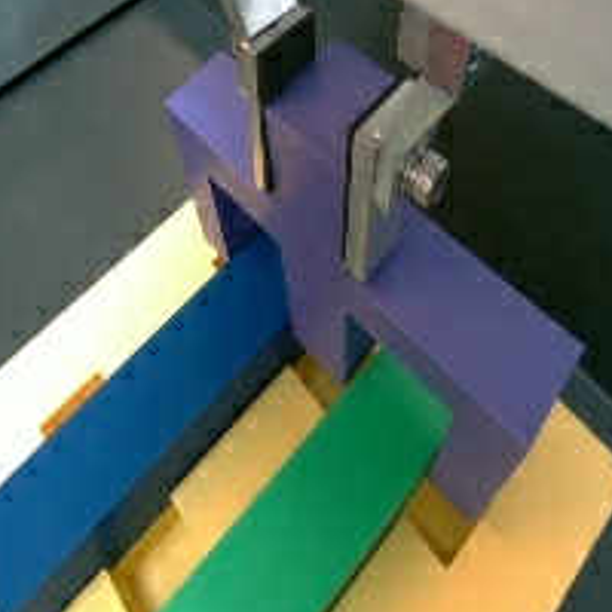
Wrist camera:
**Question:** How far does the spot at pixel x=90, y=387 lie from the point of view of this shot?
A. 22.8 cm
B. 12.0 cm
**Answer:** A

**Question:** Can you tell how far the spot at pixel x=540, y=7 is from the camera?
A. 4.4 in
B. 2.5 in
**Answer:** B

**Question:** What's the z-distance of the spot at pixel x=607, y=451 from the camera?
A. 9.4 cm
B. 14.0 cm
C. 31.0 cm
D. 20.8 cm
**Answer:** D

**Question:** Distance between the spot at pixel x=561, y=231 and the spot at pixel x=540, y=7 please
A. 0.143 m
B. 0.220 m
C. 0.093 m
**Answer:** B

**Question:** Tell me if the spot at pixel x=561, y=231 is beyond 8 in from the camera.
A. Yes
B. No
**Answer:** A

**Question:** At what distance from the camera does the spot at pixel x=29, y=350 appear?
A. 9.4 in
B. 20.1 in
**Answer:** A

